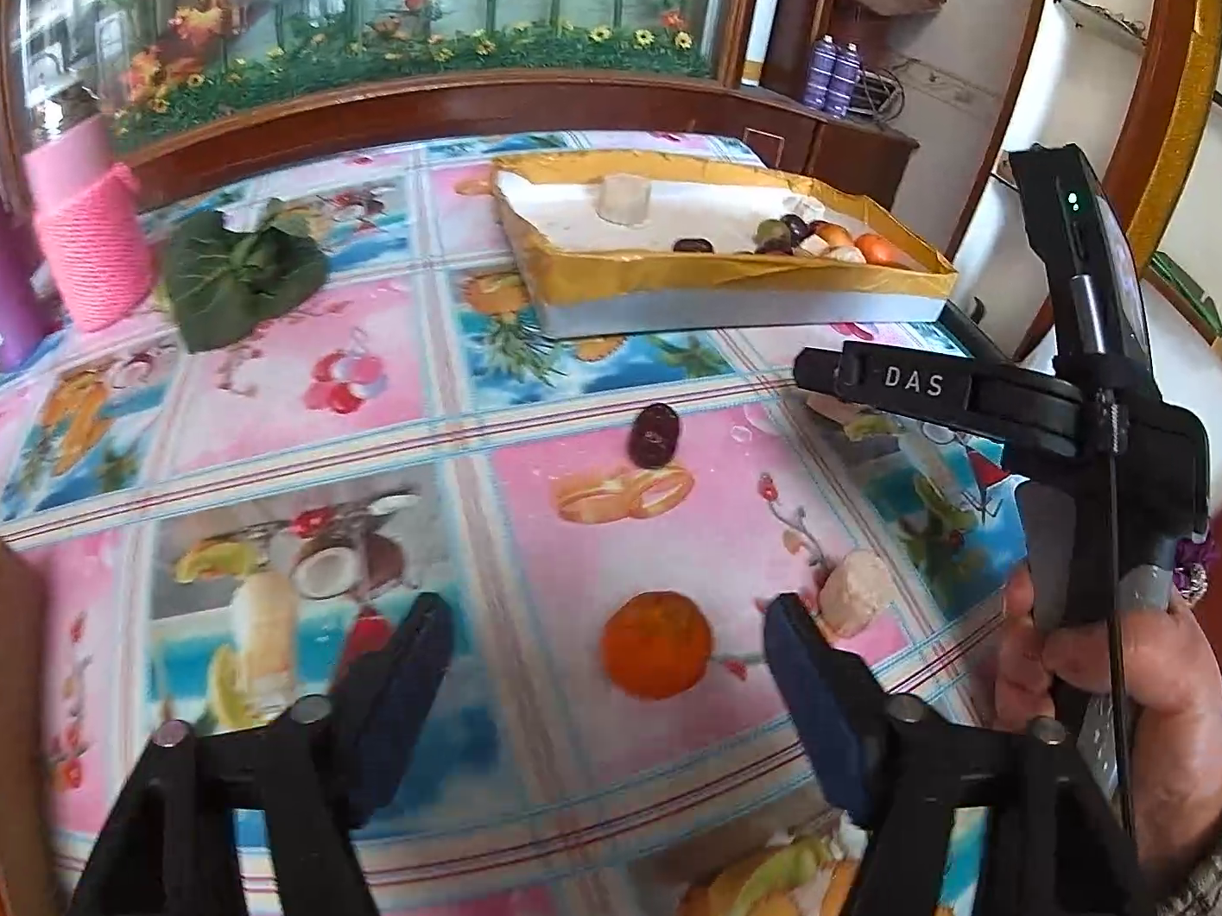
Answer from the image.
Prompt: How much jaw opening does the round orange tangerine at (656, 642) require?
A) 1.2 in
B) 1.9 in
Response: A) 1.2 in

Prompt: Please report the distance between the lens and the round orange tangerine at (656, 642).
A) 10.8 in
B) 5.4 in
Response: B) 5.4 in

